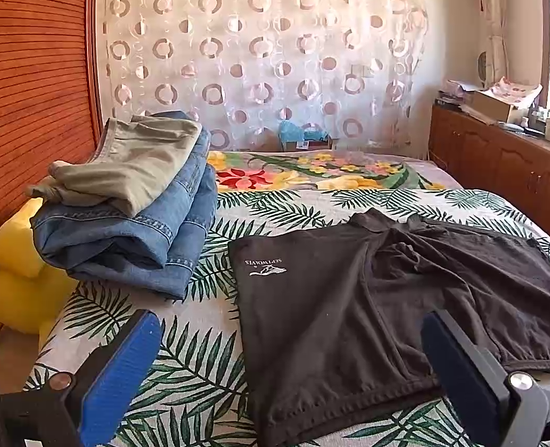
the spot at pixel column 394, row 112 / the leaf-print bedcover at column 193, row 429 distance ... 220.7 cm.
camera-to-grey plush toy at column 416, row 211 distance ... Not in the image.
